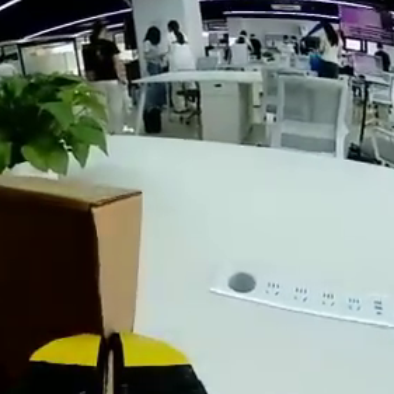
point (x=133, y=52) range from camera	530 centimeters
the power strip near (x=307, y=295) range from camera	38 centimeters
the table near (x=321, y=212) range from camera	57 centimeters
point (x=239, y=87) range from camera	294 centimeters
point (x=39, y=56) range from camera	493 centimeters
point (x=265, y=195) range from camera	64 centimeters
